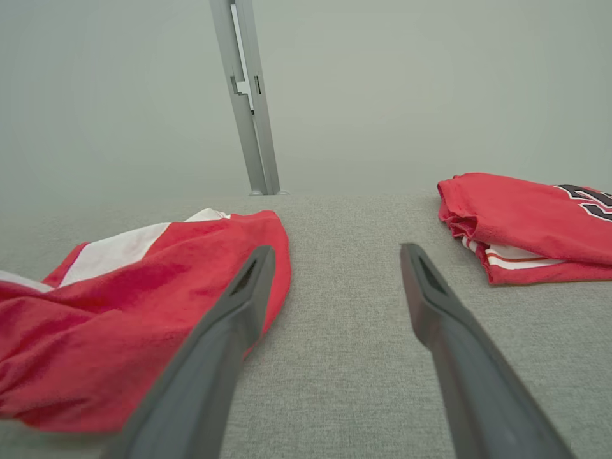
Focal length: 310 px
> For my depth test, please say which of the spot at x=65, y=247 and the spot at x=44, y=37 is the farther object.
The spot at x=44, y=37
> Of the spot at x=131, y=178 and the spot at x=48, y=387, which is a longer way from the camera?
The spot at x=131, y=178
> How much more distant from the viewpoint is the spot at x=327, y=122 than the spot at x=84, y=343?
0.533 m
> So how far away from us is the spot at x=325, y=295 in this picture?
0.266 m
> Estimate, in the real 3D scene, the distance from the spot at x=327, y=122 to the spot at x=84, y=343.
0.632 m
